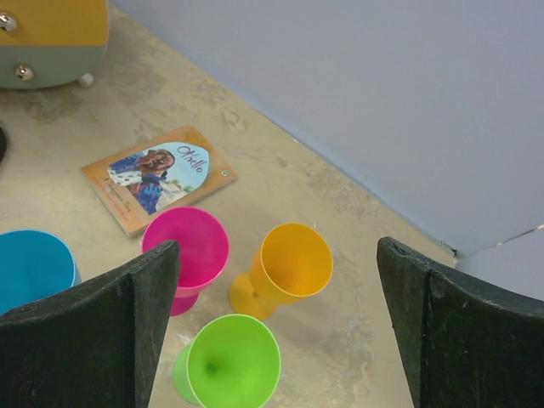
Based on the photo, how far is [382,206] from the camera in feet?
2.195

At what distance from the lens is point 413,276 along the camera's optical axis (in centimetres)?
10.9

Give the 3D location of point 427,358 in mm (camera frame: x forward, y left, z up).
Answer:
(100, -45, -45)

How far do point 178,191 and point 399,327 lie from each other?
17.49 inches

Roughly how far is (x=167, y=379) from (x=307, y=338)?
19.9 cm

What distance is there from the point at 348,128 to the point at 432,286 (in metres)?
0.562

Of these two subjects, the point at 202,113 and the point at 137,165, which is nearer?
the point at 137,165

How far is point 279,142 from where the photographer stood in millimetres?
650

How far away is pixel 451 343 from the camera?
0.279 feet

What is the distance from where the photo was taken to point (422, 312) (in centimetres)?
10.3

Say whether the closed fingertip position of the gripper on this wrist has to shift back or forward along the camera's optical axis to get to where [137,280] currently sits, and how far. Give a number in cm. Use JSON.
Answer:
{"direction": "back", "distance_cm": 4.3}

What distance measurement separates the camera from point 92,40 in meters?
0.469

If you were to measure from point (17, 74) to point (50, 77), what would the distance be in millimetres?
42

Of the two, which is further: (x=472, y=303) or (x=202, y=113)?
(x=202, y=113)

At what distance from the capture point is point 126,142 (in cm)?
53.3

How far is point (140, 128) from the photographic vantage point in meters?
0.553

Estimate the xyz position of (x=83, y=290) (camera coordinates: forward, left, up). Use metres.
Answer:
(0.091, 0.053, -0.022)

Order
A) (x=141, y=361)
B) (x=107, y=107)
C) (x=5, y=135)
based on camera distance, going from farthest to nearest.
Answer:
(x=107, y=107)
(x=5, y=135)
(x=141, y=361)

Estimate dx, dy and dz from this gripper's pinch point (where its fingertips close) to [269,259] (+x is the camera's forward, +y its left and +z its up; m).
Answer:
(0.271, 0.009, -0.049)

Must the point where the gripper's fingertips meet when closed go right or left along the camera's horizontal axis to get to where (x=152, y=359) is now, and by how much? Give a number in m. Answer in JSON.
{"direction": "left", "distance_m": 0.043}

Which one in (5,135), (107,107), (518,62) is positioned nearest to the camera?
(518,62)

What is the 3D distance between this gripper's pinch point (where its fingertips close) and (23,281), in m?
0.301

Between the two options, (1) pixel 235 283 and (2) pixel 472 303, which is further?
(1) pixel 235 283

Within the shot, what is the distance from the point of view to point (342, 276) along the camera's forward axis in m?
0.561

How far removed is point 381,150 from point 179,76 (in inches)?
16.08

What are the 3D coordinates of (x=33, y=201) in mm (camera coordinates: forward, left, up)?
(443, 328, 10)

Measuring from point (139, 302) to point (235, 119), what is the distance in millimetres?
567
